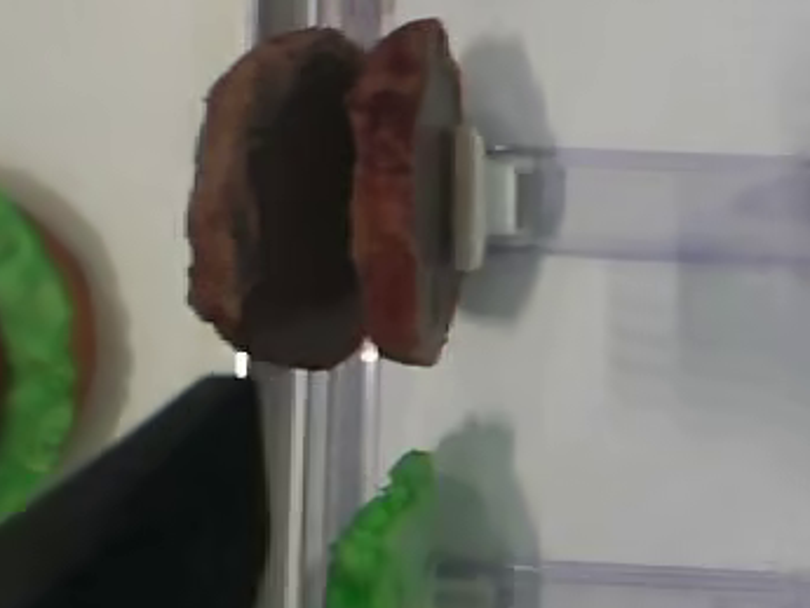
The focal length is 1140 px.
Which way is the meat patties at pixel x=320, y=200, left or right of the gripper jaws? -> Left.
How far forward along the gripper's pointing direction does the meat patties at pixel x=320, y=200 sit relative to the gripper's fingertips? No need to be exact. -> About 0.17m.
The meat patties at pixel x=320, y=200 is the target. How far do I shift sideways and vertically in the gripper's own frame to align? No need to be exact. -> Left 0.06m; down 0.04m.
